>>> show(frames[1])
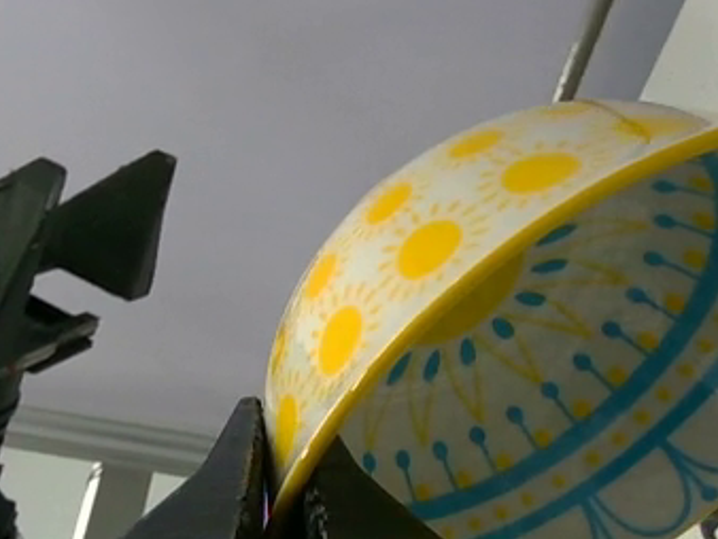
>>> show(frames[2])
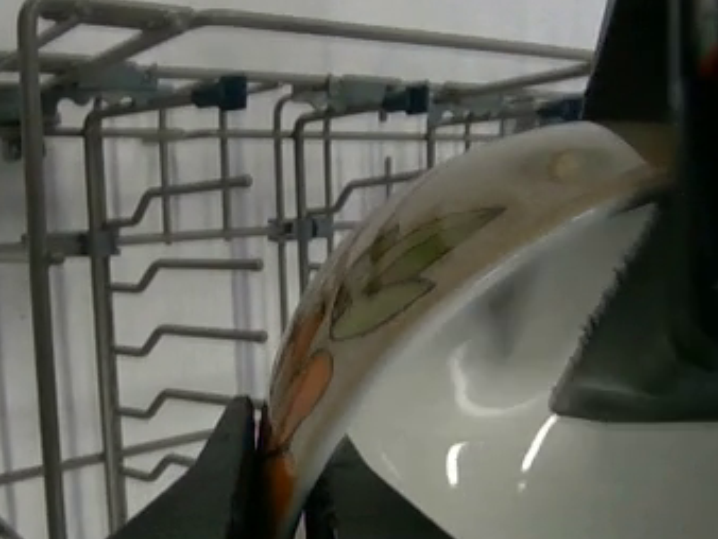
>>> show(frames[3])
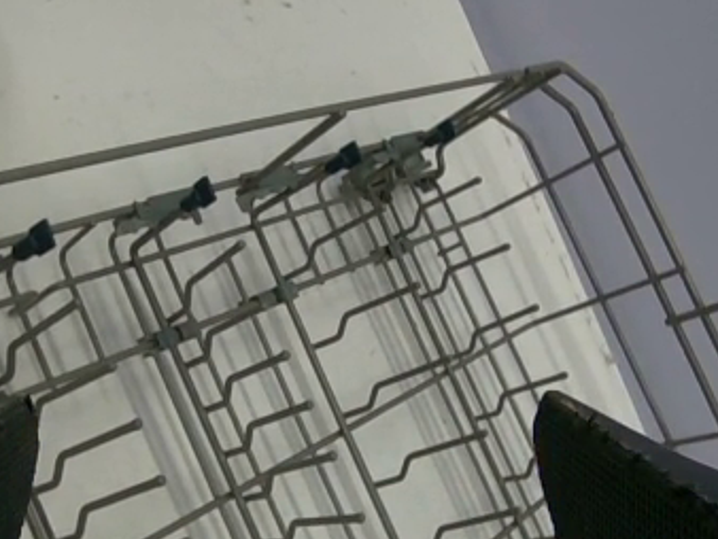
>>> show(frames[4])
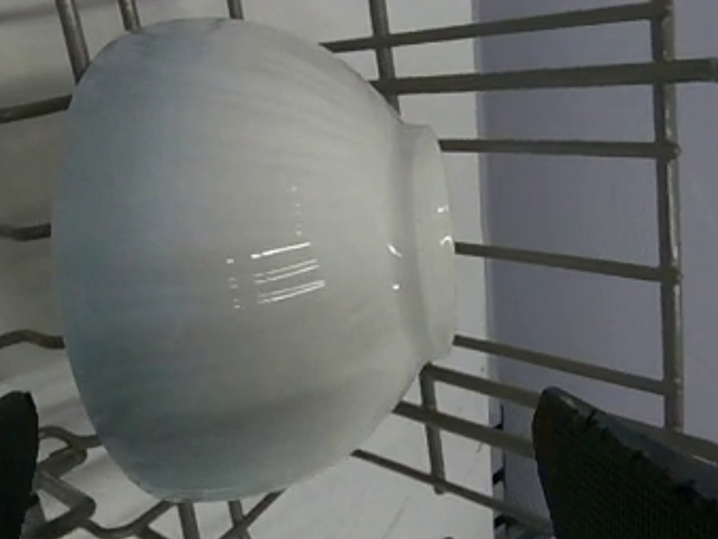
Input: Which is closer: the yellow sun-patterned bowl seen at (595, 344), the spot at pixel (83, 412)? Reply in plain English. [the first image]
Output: The yellow sun-patterned bowl seen at (595, 344) is closer to the camera.
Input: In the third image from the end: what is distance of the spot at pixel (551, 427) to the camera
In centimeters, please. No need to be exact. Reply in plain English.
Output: Maybe 17 cm.
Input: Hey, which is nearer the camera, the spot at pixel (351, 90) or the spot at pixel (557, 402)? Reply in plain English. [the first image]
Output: Looks like the spot at pixel (557, 402).
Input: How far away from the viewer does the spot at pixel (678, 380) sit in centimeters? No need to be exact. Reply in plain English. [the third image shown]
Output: That's 72 cm.
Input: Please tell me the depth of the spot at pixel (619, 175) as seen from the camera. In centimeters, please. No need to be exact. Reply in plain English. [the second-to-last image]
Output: 72 cm or so.
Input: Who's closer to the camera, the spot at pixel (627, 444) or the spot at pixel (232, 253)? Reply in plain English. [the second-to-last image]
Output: The spot at pixel (627, 444), by the look of it.
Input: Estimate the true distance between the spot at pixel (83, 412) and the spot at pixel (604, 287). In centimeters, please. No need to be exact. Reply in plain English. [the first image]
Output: About 73 cm.
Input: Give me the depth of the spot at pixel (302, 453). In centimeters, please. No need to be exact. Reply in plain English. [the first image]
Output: The spot at pixel (302, 453) sits about 10 cm away.
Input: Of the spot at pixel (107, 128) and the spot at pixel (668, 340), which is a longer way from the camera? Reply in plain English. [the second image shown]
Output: The spot at pixel (107, 128) is the more distant one.
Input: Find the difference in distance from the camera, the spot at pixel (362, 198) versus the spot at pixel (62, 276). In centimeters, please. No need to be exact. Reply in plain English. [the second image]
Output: By about 10 cm.
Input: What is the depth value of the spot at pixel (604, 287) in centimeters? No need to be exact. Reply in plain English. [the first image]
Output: About 17 cm.
